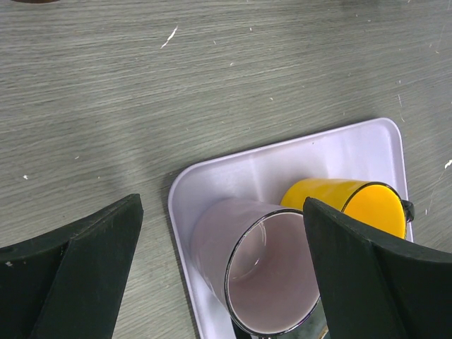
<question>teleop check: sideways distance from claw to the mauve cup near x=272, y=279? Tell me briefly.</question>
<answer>About 1.7 inches right.</answer>
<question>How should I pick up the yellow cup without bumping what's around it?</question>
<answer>Grip it gently and lift straight up.</answer>
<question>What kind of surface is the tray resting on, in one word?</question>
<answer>Table</answer>
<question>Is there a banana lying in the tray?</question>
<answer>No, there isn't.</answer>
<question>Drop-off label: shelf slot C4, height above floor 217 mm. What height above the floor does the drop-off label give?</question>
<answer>The label gives a height of 217 mm above the floor.</answer>
